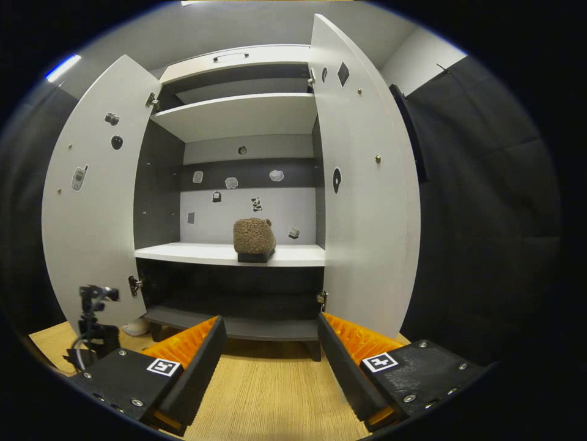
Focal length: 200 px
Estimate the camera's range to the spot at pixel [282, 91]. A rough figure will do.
Roughly 23 inches.
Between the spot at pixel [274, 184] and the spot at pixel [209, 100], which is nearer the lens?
The spot at pixel [209, 100].
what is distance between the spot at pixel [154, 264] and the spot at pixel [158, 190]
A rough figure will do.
Roughly 10 inches.
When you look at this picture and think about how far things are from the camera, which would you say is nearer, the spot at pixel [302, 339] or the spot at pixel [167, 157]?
The spot at pixel [302, 339].
